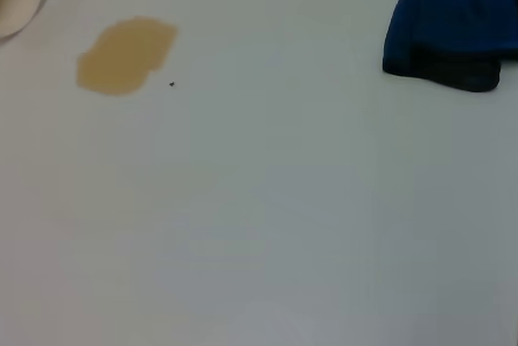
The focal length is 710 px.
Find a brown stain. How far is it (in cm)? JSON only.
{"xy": [133, 49], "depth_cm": 62.6}
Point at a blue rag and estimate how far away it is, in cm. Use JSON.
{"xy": [460, 20], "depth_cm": 61.4}
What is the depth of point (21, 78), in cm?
61.2
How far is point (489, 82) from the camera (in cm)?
59.1
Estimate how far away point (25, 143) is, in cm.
57.6
